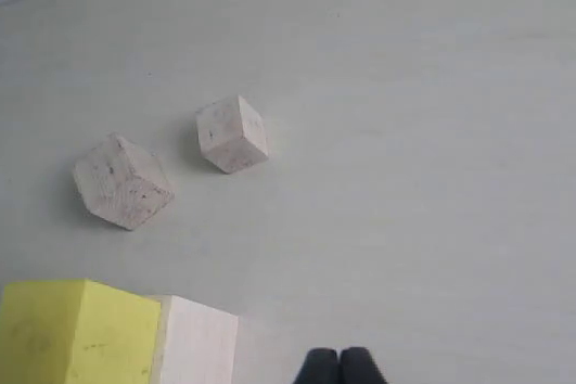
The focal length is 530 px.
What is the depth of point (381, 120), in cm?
40.3
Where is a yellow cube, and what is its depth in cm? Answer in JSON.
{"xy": [69, 338], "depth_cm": 27.2}
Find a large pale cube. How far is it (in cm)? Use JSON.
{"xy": [123, 184], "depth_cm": 41.9}
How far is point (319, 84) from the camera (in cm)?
43.6
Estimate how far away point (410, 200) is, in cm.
37.5
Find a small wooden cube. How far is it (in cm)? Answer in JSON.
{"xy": [229, 125], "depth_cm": 40.8}
